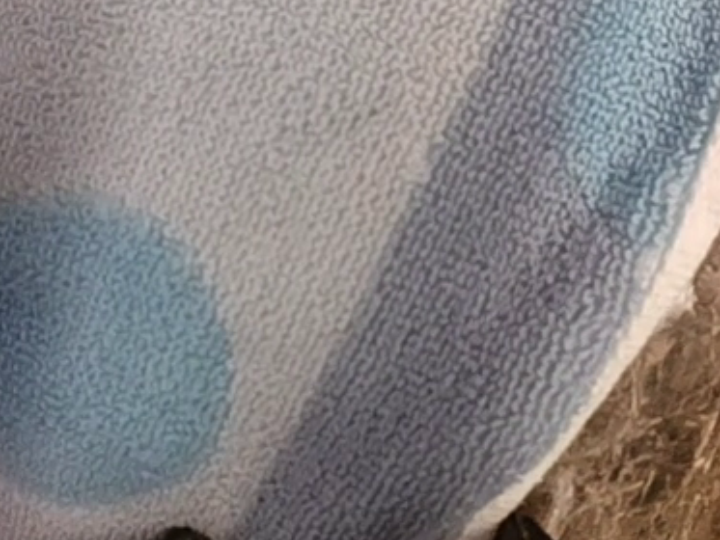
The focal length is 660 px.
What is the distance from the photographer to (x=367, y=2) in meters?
0.073

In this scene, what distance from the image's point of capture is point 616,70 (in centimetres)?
7.5

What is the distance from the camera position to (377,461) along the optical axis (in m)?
0.087

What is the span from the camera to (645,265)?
0.080 meters

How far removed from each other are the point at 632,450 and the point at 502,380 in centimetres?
3.1

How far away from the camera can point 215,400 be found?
84 millimetres

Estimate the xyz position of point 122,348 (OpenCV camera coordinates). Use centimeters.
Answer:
(-3.0, 1.0, 8.1)

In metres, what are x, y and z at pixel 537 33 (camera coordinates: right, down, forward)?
(0.022, -0.028, 0.075)

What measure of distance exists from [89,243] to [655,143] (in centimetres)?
7.2

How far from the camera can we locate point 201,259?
0.079 meters

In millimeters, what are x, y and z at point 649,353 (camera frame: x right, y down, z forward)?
(43, 13, 92)

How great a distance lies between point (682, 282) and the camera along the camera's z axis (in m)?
0.086

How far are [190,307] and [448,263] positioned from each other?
32 mm

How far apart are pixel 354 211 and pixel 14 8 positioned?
50mm

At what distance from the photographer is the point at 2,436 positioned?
8.3 centimetres

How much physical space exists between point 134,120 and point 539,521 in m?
0.084

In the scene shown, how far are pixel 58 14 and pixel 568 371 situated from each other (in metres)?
0.079

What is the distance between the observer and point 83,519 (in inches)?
3.43
